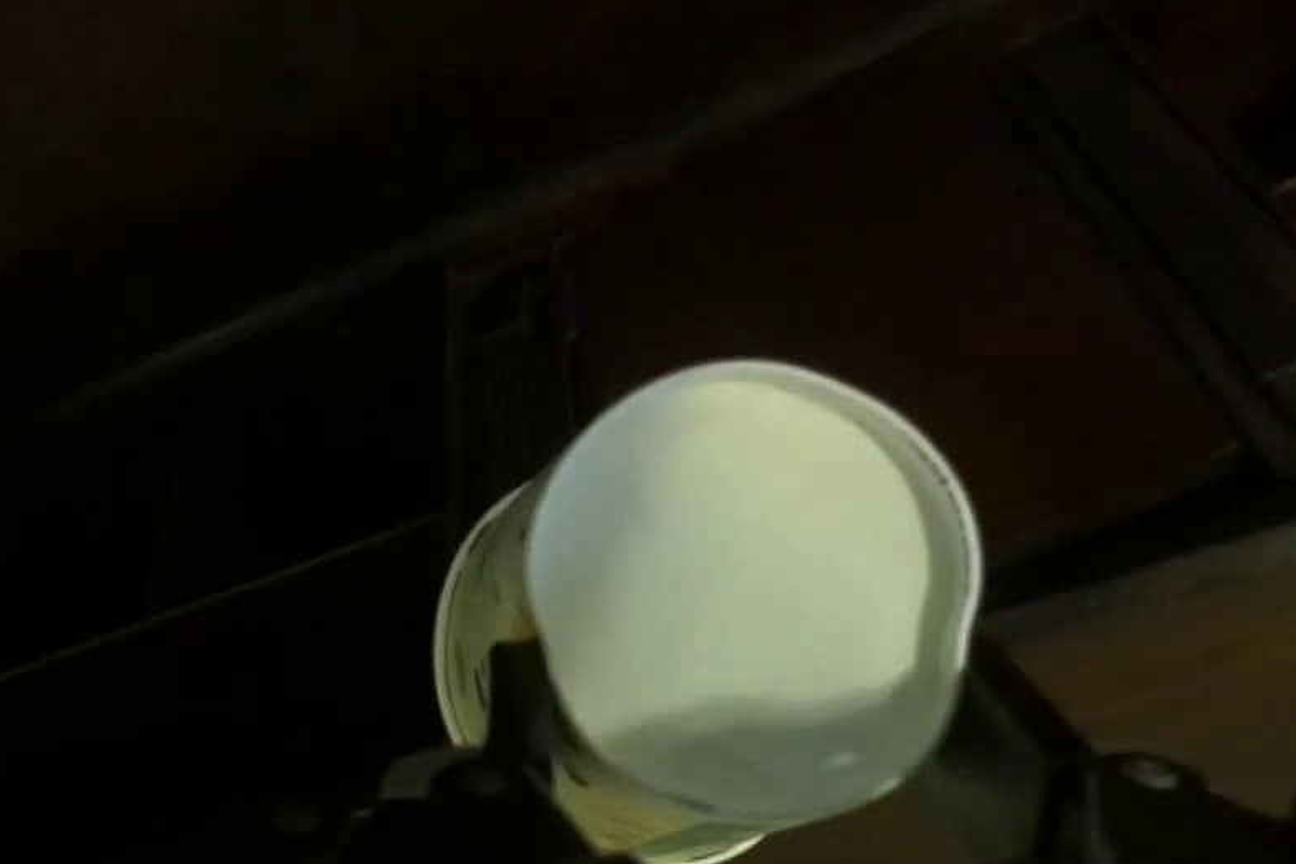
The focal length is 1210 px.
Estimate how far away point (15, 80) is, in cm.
41.9
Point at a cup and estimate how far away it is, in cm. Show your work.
Position in the image: (731, 559)
Edges: (538, 477), (923, 757)
Size in the image = sqrt((923 - 538)**2 + (757 - 477)**2) = 476 px
Actual size ~ 5.9 cm
Depth = focal length * actual size / size in the image = 1210 * 5.9 / 476 = 15.0 cm
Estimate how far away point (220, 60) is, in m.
0.418
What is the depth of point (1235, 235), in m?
0.314
